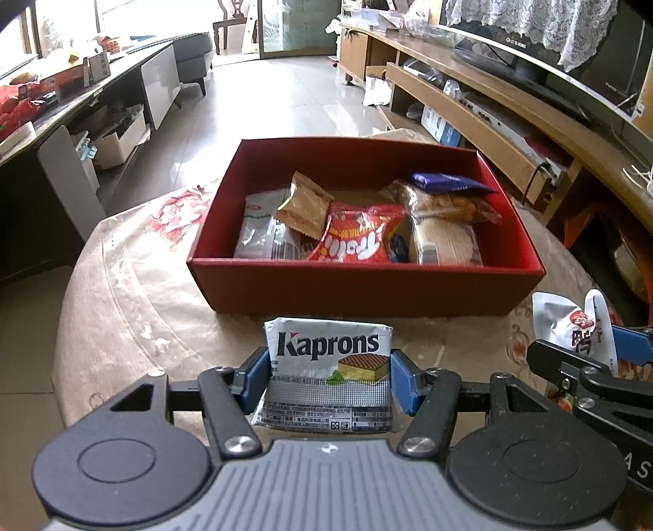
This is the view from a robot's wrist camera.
The distance from the camera to the surface at (301, 338) comes out to 5.4 inches.
The camera sees the surface at (214, 211) at a depth of 9.2 inches.
The depth of the surface at (564, 189) exceeds that of the surface at (309, 414) by 9.2 inches.
In the real scene, the surface at (388, 341) and the surface at (156, 369) are separated by 7.4 inches, point to point.
The picture puts the surface at (307, 46) at a depth of 79.0 inches.
The surface at (156, 369) sits 8.4 inches from the camera.
The camera is separated from the surface at (388, 341) by 5.5 inches.
